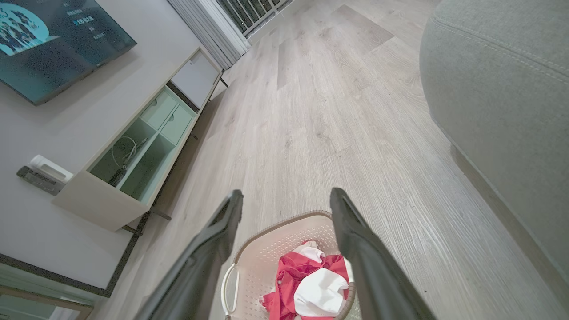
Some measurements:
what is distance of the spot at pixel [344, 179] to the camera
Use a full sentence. Along the camera's viewing axis, the spot at pixel [344, 179] is 72.3 centimetres out.
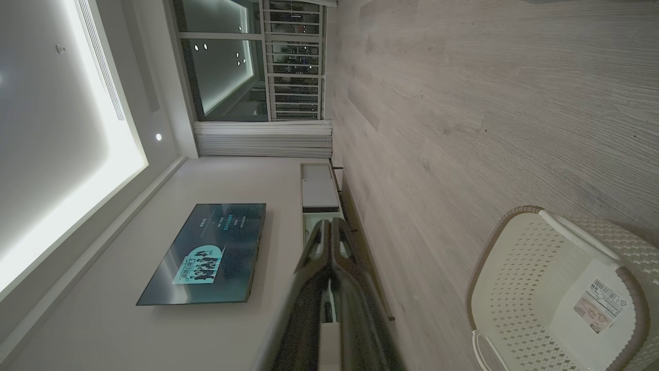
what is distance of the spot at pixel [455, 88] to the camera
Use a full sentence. Along the camera's viewing axis, the spot at pixel [455, 88] is 81.8 centimetres out.
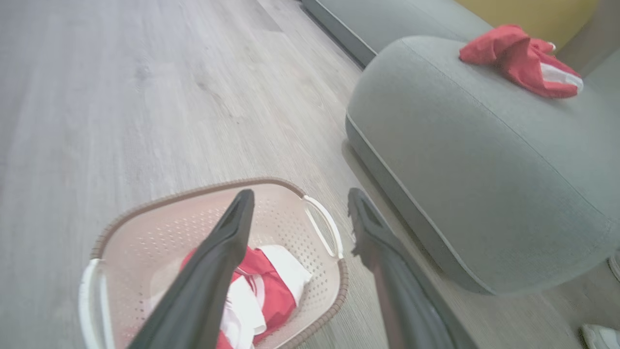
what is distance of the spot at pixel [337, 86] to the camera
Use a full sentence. Along the camera's viewing axis, the spot at pixel [337, 86] is 101.4 centimetres out.
